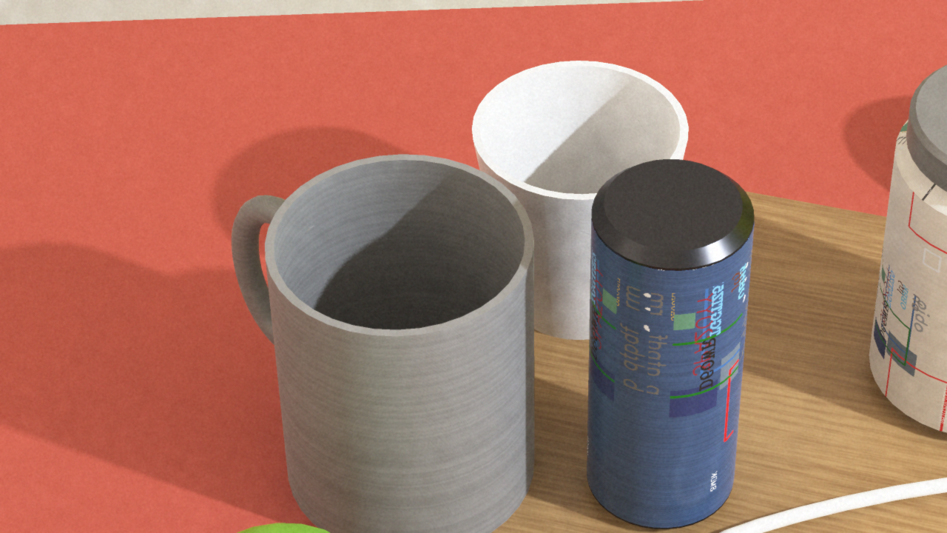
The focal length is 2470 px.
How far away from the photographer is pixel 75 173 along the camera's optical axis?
3.366ft

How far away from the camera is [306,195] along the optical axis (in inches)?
33.50

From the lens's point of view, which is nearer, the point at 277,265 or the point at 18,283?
the point at 277,265

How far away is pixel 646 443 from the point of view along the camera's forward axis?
0.843 m

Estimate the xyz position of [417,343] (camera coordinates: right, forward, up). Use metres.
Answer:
(-0.018, 0.799, -0.025)

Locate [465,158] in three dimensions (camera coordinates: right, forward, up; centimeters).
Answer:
(-0.3, 102.8, 4.5)

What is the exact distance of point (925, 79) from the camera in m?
0.860

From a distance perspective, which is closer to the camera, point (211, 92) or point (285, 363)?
point (285, 363)

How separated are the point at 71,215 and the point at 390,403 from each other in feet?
0.795

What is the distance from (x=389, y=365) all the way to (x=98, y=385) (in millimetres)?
174

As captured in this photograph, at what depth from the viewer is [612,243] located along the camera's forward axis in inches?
31.26

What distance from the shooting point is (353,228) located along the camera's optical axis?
0.876 metres

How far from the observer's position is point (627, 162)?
95.6 cm

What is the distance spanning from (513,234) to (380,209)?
54 mm

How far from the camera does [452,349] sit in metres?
0.806

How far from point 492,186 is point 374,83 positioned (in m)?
0.227

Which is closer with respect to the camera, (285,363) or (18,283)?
(285,363)

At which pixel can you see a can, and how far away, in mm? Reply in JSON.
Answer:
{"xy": [666, 340], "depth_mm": 809}

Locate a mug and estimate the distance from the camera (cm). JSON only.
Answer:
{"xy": [401, 391], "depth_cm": 81.4}
